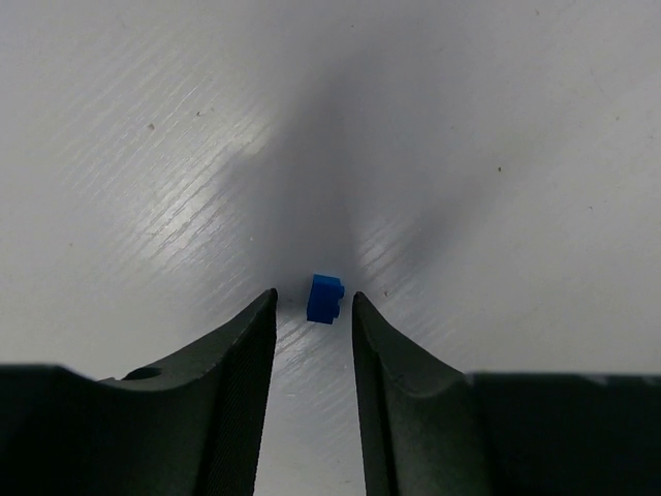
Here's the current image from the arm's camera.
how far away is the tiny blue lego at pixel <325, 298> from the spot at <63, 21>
About 11.9 centimetres.
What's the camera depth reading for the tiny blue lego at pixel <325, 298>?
About 14.7 centimetres.
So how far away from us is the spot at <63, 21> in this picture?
About 11.9 centimetres.
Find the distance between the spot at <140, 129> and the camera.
About 13.0 centimetres.
